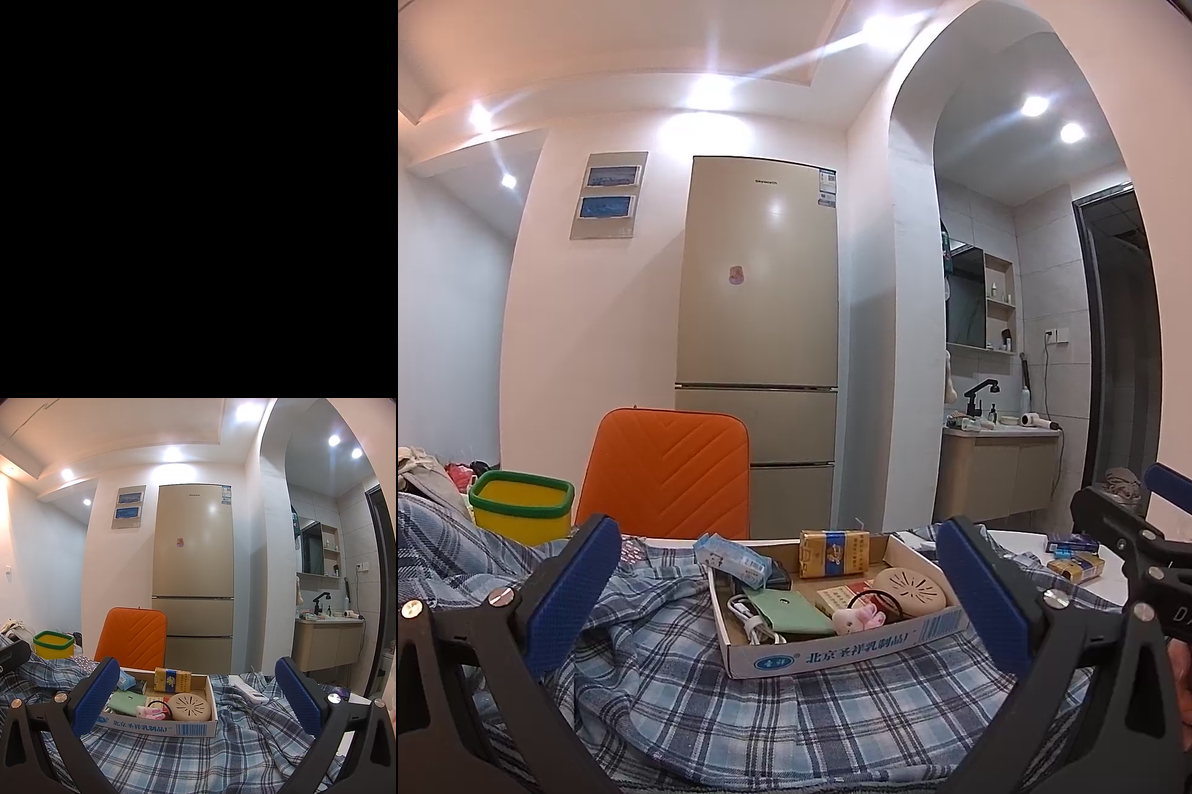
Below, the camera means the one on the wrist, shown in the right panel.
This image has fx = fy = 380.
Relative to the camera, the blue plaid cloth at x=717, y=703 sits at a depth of 20 cm.
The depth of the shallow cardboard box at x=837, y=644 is 25 cm.
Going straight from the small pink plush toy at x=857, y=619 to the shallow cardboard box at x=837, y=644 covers 4 cm.
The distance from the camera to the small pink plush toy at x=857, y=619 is 28 cm.
